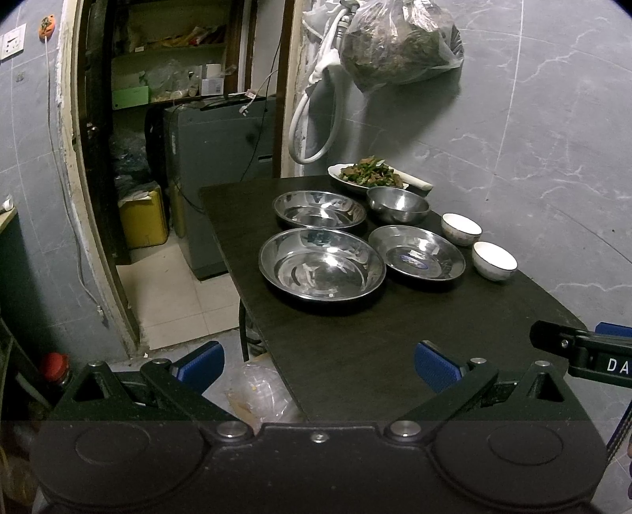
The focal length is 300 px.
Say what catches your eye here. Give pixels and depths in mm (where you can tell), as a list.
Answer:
- blue sticker (414, 262): 453 mm
- deep steel bowl (397, 204)
- dark table (356, 356): 296 mm
- white hose (291, 138): 771 mm
- yellow container (143, 216): 1485 mm
- plastic bag (398, 42): 437 mm

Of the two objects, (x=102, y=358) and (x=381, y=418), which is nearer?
(x=381, y=418)

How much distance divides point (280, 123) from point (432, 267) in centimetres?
76.0

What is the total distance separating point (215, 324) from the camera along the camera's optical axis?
124.3 cm

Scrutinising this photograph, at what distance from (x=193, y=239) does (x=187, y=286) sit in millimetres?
264

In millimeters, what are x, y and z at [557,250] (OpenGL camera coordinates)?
(417, 38, -402)

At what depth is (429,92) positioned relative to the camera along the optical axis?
0.557 meters

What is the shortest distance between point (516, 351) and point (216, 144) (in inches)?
47.73

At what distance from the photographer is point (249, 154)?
1198mm

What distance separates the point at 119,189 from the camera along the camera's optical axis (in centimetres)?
131.4

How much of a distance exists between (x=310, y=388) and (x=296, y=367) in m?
0.026

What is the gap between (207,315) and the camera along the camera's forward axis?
1277mm

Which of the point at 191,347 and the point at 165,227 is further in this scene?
the point at 165,227

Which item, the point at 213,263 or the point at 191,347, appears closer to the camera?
the point at 191,347

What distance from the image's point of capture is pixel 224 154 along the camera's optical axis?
1.141 metres

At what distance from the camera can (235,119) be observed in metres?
1.075

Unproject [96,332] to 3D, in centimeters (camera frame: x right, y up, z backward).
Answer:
(-83.2, -22.6, -86.1)

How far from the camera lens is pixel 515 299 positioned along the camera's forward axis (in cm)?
40.2
